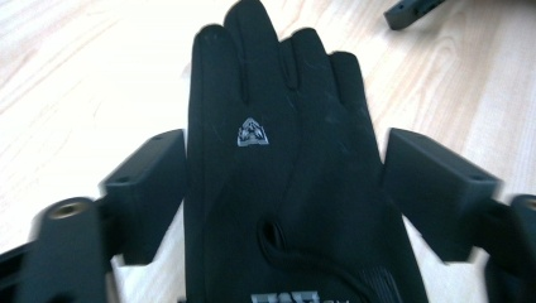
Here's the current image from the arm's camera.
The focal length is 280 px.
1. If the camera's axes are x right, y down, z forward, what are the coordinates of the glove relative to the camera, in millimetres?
(13, 38, 123)
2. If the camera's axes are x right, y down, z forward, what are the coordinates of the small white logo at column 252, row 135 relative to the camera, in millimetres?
(-9, -9, 155)
